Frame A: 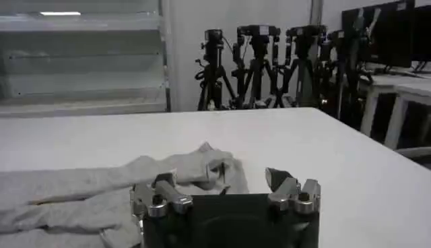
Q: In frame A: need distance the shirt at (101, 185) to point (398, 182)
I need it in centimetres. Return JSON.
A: {"answer_cm": 44.3}
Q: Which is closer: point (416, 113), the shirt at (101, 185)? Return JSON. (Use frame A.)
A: {"answer": "shirt at (101, 185)"}
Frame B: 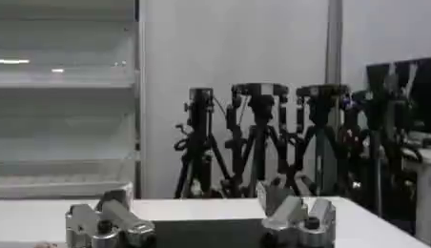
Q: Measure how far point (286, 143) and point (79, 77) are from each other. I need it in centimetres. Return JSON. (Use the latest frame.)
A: {"answer_cm": 89.1}
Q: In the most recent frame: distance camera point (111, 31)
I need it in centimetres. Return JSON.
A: {"answer_cm": 141.9}
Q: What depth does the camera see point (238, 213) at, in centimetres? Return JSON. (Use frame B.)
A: {"answer_cm": 63.4}
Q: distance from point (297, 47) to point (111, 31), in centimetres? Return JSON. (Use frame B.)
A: {"answer_cm": 101.4}
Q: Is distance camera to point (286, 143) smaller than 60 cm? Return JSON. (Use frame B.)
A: {"answer": false}
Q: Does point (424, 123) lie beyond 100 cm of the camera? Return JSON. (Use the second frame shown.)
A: {"answer": true}
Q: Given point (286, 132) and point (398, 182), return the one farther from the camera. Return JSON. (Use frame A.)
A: {"answer": "point (286, 132)"}
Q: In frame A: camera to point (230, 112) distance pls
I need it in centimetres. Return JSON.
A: {"answer_cm": 69.4}
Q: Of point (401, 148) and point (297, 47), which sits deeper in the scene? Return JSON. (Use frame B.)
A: {"answer": "point (297, 47)"}
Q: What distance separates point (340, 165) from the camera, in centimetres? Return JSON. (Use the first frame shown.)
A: {"answer_cm": 38.5}
